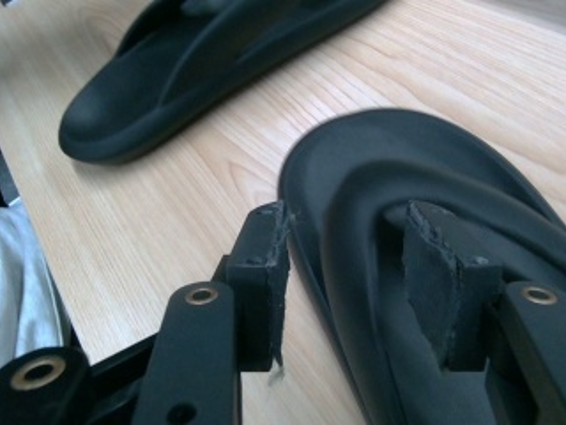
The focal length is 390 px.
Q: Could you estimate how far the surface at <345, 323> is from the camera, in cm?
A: 16.8 centimeters
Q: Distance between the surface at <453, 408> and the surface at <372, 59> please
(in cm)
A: 21.2 centimeters
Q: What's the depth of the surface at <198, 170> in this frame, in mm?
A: 255 millimeters
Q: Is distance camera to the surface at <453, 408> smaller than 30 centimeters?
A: Yes
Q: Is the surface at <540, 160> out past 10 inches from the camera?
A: No
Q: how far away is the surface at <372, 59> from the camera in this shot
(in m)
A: 0.255 meters
